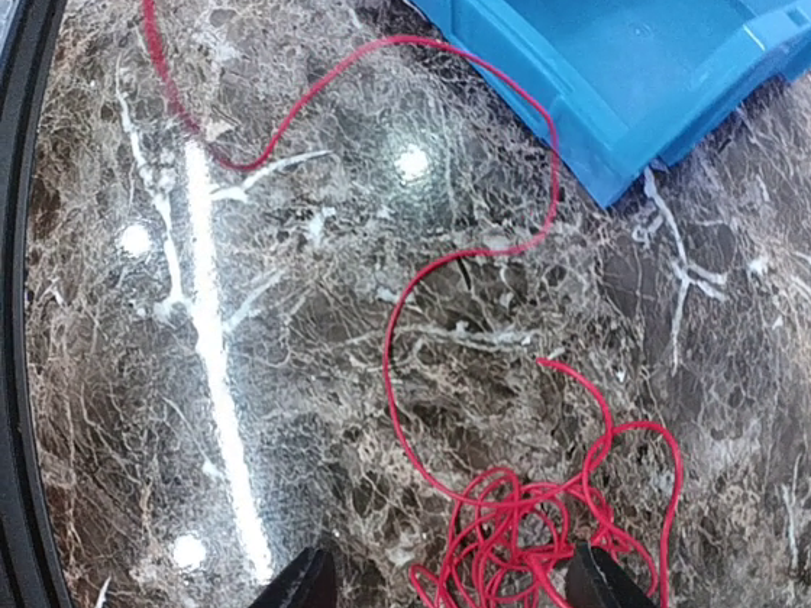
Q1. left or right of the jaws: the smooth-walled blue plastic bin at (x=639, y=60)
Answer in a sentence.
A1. For alignment with the smooth-walled blue plastic bin, the direction of travel is right.

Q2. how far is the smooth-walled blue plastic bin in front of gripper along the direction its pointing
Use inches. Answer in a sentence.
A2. Only counting the approach direction, the smooth-walled blue plastic bin is forward of the fingertip plane by 8.3 inches.

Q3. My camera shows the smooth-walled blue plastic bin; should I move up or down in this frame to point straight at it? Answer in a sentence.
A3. To point right at the smooth-walled blue plastic bin, the image-frame shift for the gripper is up.

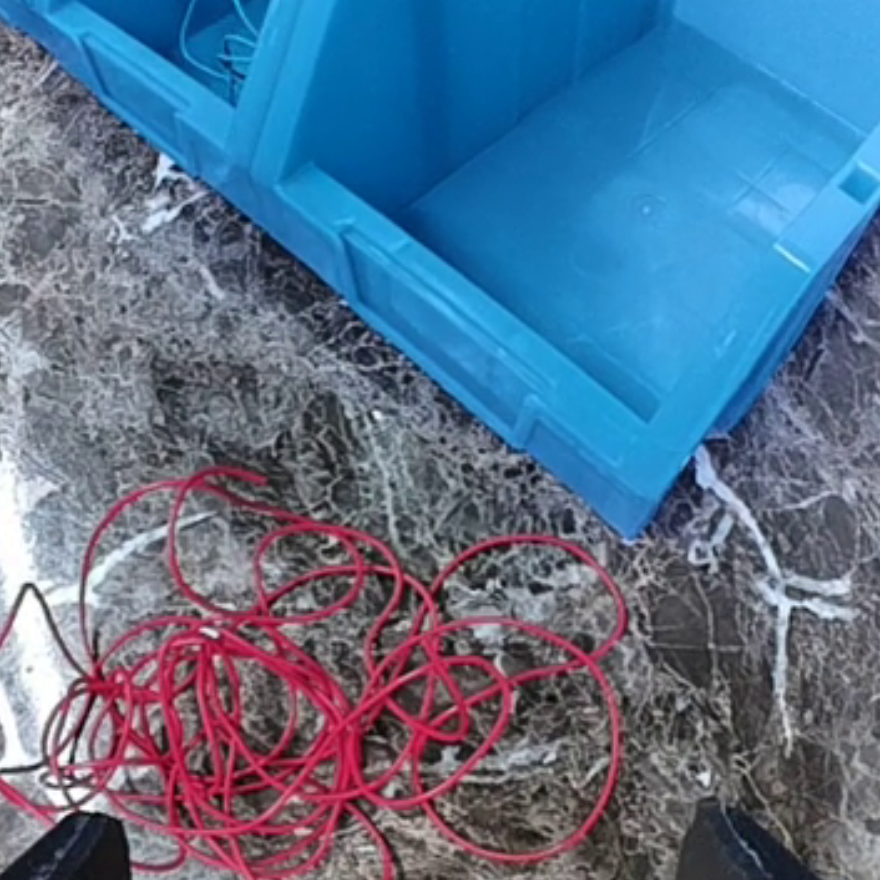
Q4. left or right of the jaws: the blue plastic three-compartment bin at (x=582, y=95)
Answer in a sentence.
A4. For alignment with the blue plastic three-compartment bin, the direction of travel is right.

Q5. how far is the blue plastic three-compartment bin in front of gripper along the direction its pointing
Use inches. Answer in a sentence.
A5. Only counting the approach direction, the blue plastic three-compartment bin is forward of the fingertip plane by 11.4 inches.

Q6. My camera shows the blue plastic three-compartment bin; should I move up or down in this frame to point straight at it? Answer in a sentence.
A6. To point right at the blue plastic three-compartment bin, the image-frame shift for the gripper is up.

